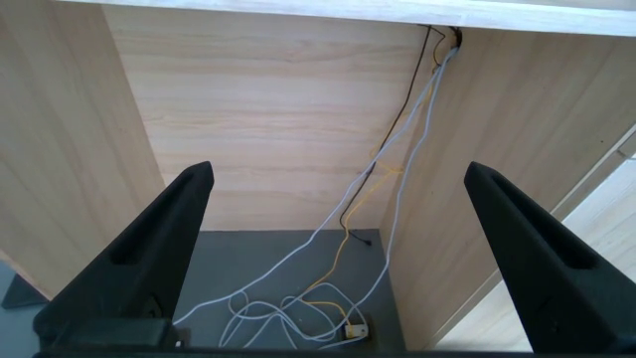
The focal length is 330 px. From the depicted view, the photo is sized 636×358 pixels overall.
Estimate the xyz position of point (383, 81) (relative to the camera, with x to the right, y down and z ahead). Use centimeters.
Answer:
(16.3, -26.5, 81.1)

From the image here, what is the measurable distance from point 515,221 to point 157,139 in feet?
3.101

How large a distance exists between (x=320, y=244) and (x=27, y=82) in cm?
88.8

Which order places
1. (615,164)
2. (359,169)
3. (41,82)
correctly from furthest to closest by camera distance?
(359,169)
(41,82)
(615,164)

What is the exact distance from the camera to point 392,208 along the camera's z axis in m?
1.092

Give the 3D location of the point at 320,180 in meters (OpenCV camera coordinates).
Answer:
(0.009, -0.022, 1.049)

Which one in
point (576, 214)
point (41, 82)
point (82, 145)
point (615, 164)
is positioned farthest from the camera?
point (82, 145)

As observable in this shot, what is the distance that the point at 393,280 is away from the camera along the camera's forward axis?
108.7cm

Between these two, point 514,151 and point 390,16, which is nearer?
point 390,16

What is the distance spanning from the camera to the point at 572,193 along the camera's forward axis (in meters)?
0.451

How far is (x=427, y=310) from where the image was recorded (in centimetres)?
85.6

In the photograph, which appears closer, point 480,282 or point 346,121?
point 480,282

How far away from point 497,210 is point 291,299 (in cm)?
101.4

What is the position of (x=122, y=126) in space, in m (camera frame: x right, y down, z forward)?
(-0.448, -0.140, 0.747)

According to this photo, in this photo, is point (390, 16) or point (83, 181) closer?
point (390, 16)

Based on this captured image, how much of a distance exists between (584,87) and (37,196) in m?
0.822

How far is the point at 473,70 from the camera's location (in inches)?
26.05

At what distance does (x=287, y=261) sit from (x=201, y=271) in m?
0.286

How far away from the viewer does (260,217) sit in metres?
1.157

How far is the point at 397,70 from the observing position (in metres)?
0.793

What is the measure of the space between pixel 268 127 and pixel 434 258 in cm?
54.9

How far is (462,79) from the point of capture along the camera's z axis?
70.0 centimetres

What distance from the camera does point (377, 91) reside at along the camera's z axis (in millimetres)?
833
